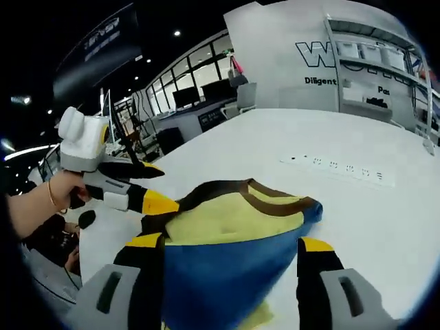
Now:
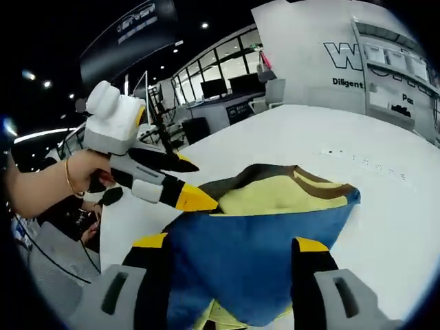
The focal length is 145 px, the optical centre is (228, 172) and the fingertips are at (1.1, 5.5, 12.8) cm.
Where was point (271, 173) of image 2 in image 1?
[224, 191]
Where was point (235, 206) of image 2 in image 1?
[182, 232]
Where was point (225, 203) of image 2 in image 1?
[172, 229]
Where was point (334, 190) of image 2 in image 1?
[291, 205]
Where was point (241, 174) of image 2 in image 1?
[189, 195]
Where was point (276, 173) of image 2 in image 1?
[229, 190]
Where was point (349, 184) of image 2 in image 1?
[309, 197]
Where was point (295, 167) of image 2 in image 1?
[250, 181]
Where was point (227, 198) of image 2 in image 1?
[175, 222]
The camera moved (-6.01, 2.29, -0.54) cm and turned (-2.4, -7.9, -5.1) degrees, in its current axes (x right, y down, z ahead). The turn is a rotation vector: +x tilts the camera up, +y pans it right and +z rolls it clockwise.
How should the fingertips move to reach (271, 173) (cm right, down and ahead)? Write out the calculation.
Match in image 1: (224, 191)
Lens distortion: too large to triangulate
Depth by eye ≈ 28.4 cm
Right of the camera ≈ 8.7 cm
Down from the camera ≈ 0.2 cm
Offset = (right, down, depth) - fingertips = (8.7, 0.2, 28.4) - (1.1, 5.5, 12.8) = (7.6, -5.3, 15.6) cm
If I closed now, would that point be between the fingertips? no
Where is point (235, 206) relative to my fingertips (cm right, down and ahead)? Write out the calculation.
Match in image 1: (182, 232)
Lens distortion: too large to triangulate
Depth by eye ≈ 23.4 cm
Right of the camera = (x - centre x) × depth / focal length = (235 - 228) × 23.4 / 145 = 1.1 cm
Down from the camera = (y - centre y) × depth / focal length = (206 - 172) × 23.4 / 145 = 5.5 cm
Offset = (right, down, depth) - fingertips = (1.1, 5.5, 23.4) - (1.1, 5.5, 12.8) = (0.0, 0.0, 10.6) cm
If I closed now, would that point be between the fingertips? no
